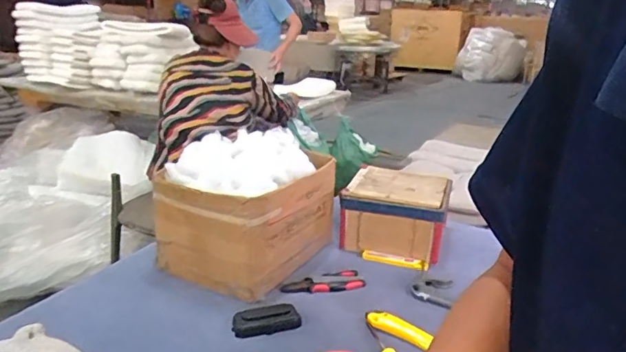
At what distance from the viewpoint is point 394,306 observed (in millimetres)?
895

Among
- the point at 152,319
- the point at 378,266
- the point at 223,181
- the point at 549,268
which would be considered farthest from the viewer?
the point at 378,266

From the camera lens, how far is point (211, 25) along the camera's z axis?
1934mm

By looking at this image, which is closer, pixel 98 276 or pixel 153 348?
pixel 153 348

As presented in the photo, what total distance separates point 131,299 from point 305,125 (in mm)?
1757

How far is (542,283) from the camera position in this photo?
29.5 centimetres

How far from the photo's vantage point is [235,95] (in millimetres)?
2036

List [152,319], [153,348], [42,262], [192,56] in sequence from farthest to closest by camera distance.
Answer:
[42,262]
[192,56]
[152,319]
[153,348]

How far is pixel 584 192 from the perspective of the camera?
257 millimetres

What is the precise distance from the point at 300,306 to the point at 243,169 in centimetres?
27.1

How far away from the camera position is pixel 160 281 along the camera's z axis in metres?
0.968

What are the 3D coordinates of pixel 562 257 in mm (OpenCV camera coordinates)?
(135, 44, 275)

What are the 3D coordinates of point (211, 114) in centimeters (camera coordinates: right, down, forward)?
(-40.5, -24.6, 203.5)

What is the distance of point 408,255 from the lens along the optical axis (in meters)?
1.056

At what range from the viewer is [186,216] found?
0.910 metres

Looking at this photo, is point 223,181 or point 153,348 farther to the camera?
point 223,181

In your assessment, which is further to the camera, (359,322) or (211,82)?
(211,82)

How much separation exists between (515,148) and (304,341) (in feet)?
1.815

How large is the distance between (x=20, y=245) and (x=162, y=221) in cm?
150.8

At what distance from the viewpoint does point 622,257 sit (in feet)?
0.732

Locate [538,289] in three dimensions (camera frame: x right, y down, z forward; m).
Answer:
(0.133, 0.067, 0.300)

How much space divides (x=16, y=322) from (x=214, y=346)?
327 mm

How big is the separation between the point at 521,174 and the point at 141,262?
855 millimetres
